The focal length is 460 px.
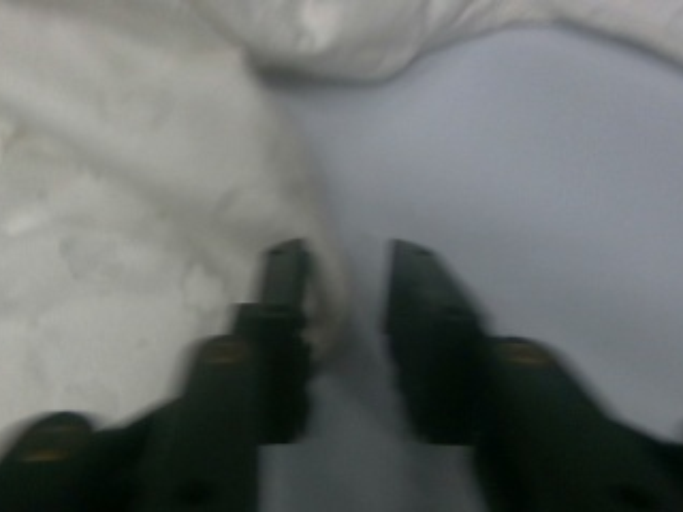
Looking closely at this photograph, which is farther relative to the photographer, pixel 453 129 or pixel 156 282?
pixel 453 129

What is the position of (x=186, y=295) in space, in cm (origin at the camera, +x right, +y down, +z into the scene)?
(-3.6, 0.9, 10.5)

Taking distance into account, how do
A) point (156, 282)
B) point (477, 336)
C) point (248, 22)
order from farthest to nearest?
point (248, 22)
point (156, 282)
point (477, 336)

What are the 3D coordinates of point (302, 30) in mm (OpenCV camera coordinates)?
(-11, -63, 129)

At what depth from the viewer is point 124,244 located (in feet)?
0.37

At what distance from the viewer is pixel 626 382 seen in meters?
0.12

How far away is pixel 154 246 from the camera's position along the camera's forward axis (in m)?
0.11

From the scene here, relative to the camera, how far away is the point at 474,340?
77mm

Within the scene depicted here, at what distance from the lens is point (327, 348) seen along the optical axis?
10.5 cm

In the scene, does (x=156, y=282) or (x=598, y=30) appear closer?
(x=156, y=282)

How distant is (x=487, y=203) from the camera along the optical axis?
13.1 centimetres

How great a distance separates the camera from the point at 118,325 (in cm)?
10.1

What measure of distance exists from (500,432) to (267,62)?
4.46 inches

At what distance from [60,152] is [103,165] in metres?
0.02

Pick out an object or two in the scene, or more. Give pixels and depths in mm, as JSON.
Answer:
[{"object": "cloth", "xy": [62, 214], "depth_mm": 118}]

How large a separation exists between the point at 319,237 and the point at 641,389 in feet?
0.28

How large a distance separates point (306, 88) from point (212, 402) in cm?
9.7

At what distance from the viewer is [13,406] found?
92mm
